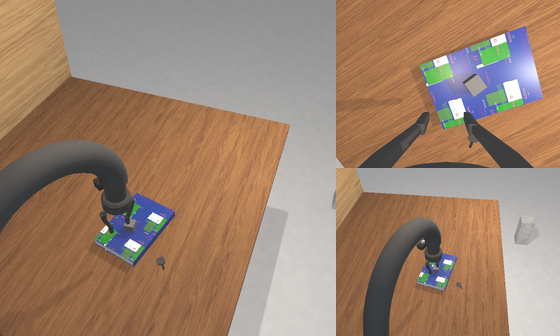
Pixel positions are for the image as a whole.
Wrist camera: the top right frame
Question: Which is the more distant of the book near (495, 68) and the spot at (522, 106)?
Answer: the spot at (522, 106)

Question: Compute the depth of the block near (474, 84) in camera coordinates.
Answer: 18.1 centimeters

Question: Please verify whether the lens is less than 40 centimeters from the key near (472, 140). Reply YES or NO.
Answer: YES

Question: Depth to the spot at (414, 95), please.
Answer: 24.3 centimeters

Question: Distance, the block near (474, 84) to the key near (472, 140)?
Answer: 15.8 centimeters

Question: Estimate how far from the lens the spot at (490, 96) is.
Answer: 21.3 centimeters

